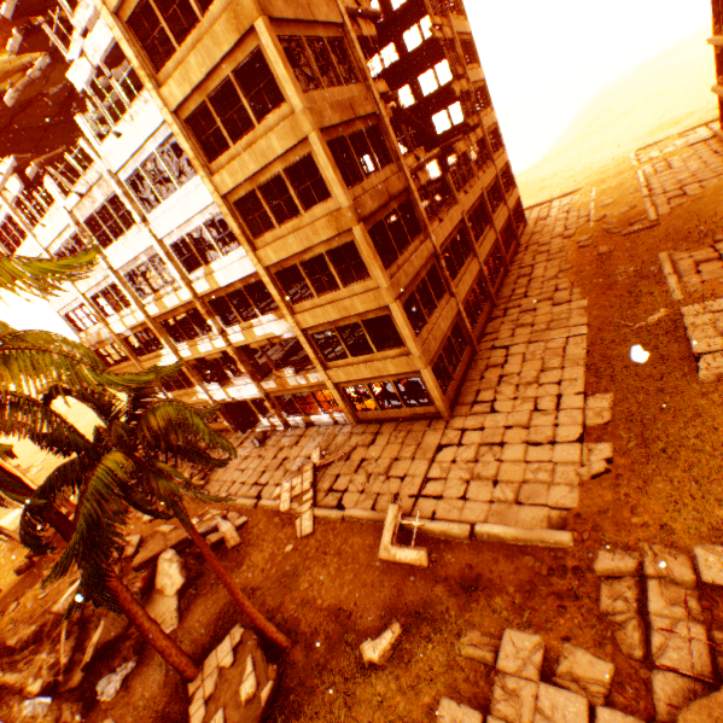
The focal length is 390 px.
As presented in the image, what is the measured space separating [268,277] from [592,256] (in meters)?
18.5

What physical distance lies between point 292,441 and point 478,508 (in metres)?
11.3

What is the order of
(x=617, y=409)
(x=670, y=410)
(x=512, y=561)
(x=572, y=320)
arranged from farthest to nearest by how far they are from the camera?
1. (x=572, y=320)
2. (x=617, y=409)
3. (x=670, y=410)
4. (x=512, y=561)

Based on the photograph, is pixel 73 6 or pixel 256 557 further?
pixel 73 6

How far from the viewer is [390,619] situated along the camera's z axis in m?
10.2

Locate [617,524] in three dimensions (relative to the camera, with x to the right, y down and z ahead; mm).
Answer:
(6246, 3980, 9472)

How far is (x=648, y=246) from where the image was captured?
66.5 feet

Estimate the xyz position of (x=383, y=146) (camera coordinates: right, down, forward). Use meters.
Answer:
(0.87, -8.59, 15.47)

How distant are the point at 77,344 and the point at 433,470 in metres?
11.6

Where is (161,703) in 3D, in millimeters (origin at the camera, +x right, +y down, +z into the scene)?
(-5820, 9923, 11156)

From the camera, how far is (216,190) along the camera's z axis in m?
14.5

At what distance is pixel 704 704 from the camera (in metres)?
5.80

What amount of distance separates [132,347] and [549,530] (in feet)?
83.9

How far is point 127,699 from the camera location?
38.1 ft

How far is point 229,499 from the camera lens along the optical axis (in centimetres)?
770

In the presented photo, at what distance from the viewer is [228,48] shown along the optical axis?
448 inches

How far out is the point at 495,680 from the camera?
7.62m

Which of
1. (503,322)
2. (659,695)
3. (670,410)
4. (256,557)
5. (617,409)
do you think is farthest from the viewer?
(503,322)

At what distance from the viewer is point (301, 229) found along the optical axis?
13976 millimetres

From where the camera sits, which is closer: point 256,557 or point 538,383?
point 256,557

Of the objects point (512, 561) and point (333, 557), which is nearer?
point (512, 561)

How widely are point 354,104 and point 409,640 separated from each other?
1633cm

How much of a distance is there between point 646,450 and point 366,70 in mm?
16106
